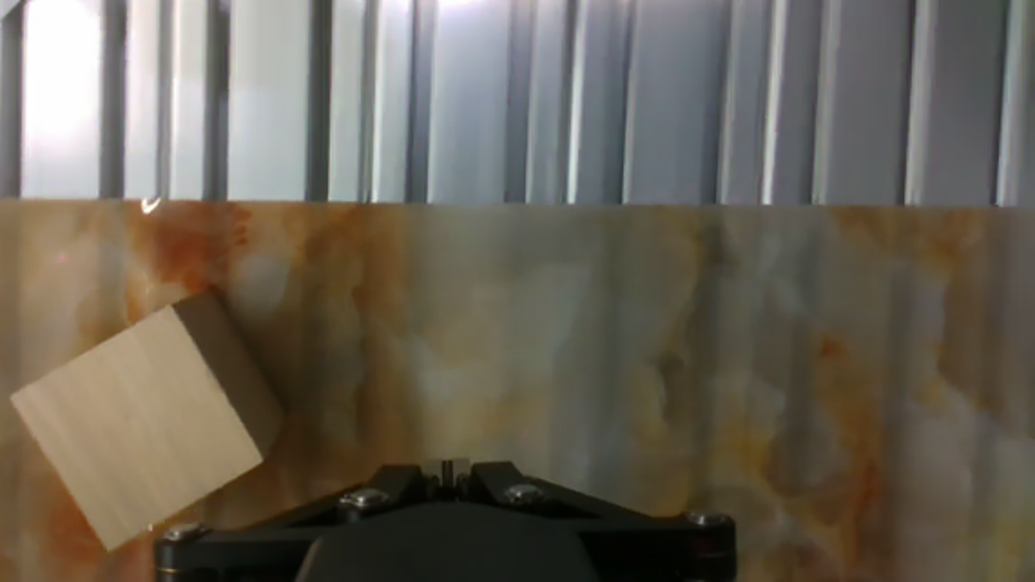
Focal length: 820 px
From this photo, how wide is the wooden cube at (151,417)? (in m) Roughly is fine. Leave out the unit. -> 0.07
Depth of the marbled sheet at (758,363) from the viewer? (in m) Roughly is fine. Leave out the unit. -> 0.34
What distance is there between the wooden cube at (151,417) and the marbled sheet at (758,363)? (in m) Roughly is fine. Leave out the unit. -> 0.23
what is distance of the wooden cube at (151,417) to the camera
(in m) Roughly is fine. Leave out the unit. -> 0.27
